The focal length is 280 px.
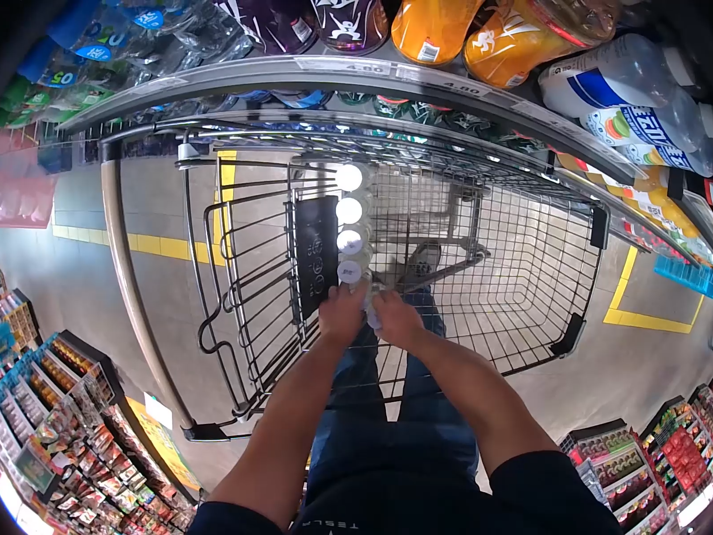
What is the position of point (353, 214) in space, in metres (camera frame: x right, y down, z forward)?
(-0.005, -0.100, 0.513)

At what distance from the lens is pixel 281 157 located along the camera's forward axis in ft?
3.448

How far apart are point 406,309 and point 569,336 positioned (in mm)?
365

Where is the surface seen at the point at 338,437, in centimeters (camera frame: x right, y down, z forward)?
(-3.6, 32.1, 44.7)

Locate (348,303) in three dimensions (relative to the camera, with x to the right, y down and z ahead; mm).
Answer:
(-15, 70, 531)

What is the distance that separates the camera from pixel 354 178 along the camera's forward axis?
0.489m

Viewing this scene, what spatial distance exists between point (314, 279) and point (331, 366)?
172mm

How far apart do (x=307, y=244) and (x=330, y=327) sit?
159 mm

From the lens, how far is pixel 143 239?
1124 mm

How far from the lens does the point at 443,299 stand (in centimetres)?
125.9

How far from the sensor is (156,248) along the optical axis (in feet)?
3.926

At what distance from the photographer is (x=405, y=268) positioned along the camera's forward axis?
123.9cm

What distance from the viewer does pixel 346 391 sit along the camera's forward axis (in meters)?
0.688

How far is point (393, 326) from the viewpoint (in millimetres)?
515

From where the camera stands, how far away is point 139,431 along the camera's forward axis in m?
2.050

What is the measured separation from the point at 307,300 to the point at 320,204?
0.632 ft
